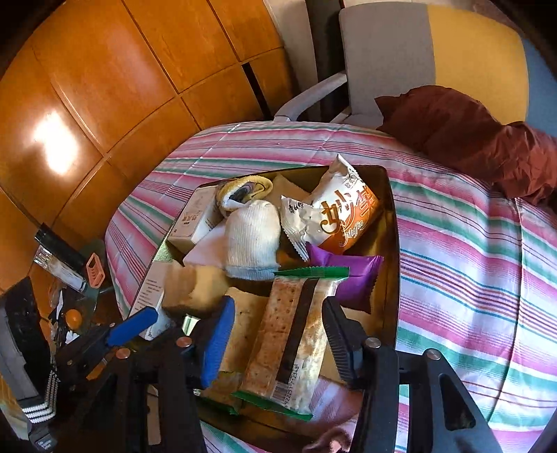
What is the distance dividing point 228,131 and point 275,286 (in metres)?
0.55

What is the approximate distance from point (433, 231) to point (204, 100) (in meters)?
0.98

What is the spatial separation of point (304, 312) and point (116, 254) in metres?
0.47

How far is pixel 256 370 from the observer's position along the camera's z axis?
0.419 ft

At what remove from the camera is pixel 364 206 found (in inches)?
6.89

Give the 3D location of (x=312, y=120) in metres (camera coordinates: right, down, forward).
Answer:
(0.199, -0.713, 1.070)

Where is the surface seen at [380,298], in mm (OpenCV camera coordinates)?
(77, 41, 144)

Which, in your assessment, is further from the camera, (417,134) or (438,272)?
(417,134)

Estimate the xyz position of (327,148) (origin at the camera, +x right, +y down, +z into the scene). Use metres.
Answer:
(0.086, -0.165, 0.335)

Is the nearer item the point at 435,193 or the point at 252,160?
the point at 435,193

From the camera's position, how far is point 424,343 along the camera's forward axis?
0.459 feet

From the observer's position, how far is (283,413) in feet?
0.34

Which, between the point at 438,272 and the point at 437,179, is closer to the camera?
the point at 438,272

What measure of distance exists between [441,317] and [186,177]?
0.55 m

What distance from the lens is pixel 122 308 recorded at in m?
0.30

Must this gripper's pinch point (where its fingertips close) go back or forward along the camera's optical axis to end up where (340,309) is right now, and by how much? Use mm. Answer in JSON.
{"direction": "back", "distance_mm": 28}

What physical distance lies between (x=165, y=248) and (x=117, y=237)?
1.083ft

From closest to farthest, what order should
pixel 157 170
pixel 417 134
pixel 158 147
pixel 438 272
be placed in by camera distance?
pixel 438 272, pixel 417 134, pixel 157 170, pixel 158 147

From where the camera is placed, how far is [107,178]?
1.921 ft

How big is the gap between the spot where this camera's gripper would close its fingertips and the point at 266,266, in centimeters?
6.3

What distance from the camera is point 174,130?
723 millimetres

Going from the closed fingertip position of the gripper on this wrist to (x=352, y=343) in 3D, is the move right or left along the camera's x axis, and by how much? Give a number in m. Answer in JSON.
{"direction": "right", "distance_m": 0.029}

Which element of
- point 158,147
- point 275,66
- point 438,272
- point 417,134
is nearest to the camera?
point 438,272

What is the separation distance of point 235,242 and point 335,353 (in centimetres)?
13.4

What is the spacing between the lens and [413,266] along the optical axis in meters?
0.18

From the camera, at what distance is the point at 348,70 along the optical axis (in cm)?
62.1

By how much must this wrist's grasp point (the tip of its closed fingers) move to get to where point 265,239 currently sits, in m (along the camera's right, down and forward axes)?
(-0.012, -0.041, 0.060)
